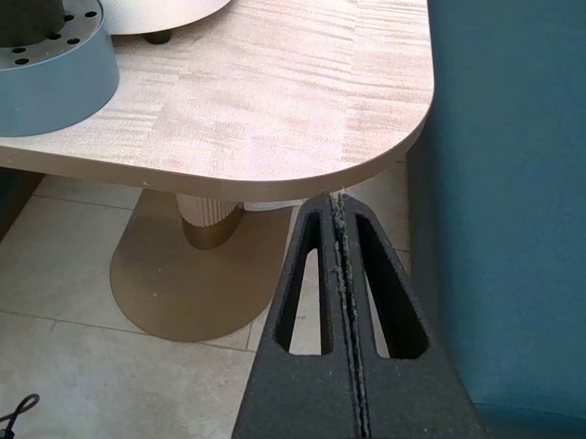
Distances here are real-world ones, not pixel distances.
Distance from the point at <271, 268> to the point at <62, 138>? -> Approx. 31.0in
Who is nearer to the camera, the point at <62, 138> or the point at <23, 294>? -> The point at <62, 138>
If you stretched a string from the point at <243, 42> straight to the point at <157, 81>, how long would it be? -> Approx. 3.3in
